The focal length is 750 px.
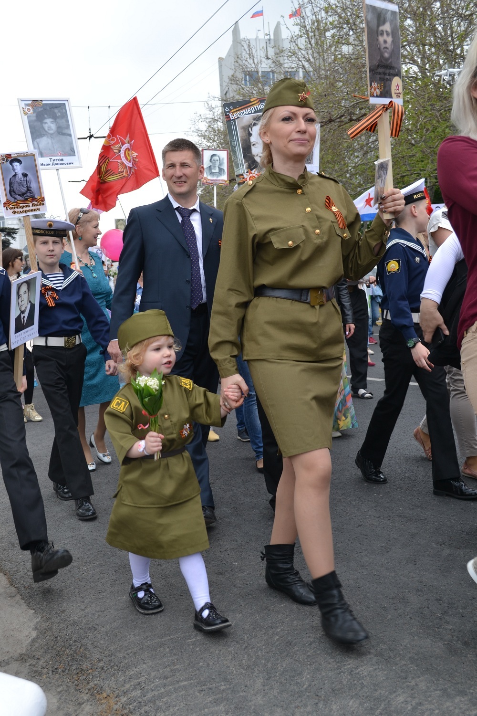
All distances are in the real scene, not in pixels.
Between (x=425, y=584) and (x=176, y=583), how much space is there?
127 cm

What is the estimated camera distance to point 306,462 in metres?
3.13

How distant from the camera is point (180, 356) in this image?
4441mm

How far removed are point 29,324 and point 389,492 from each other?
2.67 m

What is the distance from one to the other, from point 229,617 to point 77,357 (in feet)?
8.94

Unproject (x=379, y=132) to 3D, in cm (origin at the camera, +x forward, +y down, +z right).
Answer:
(337, -101, 63)

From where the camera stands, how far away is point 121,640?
3297mm

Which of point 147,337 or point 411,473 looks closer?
point 147,337

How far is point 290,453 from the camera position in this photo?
3.13m

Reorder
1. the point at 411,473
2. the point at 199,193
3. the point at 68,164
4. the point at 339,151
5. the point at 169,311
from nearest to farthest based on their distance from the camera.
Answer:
the point at 169,311
the point at 411,473
the point at 68,164
the point at 339,151
the point at 199,193

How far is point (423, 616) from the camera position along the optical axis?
3297mm

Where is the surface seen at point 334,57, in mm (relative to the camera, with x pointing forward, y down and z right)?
(20000, -7983, 2551)

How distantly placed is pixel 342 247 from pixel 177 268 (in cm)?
132

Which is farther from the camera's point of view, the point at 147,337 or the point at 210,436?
the point at 210,436

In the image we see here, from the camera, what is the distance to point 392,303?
5117mm

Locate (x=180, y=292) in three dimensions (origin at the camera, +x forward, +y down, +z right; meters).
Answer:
(4.44, -0.39, -0.34)

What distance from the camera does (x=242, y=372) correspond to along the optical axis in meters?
6.34

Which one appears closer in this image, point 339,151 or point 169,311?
point 169,311

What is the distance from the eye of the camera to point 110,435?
3352mm

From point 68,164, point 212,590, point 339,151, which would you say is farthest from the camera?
point 339,151

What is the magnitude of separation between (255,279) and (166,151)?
1596mm

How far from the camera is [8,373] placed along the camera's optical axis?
4.15 m

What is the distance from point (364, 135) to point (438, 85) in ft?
6.71
